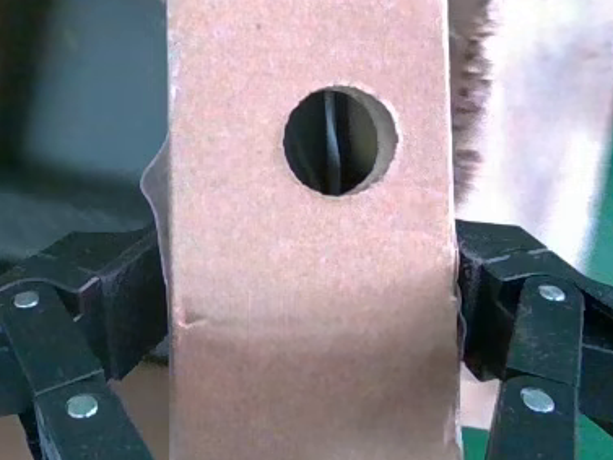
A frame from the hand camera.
### Depth reading at the box at x=313, y=21?
A: 24.8cm
B: 5.9cm
C: 12.1cm
D: 2.9cm
C: 12.1cm

### Depth reading at pixel x=410, y=316?
A: 12.8cm
B: 7.7cm
A: 12.8cm

### Depth reading at pixel x=363, y=413?
A: 21.0cm
B: 12.8cm
B: 12.8cm

### Depth reading at pixel x=140, y=82?
A: 52.3cm
B: 81.7cm
A: 52.3cm

### Depth reading at pixel x=441, y=413?
A: 2.4cm
B: 4.2cm
C: 7.4cm
D: 13.1cm
D: 13.1cm

### Depth reading at pixel x=44, y=93?
A: 51.5cm
B: 197.1cm
C: 100.8cm
A: 51.5cm

### If you stretched a string from the box at x=313, y=21 straight to pixel x=441, y=413, how long would it be?
A: 7.3cm
B: 15.6cm
A: 7.3cm

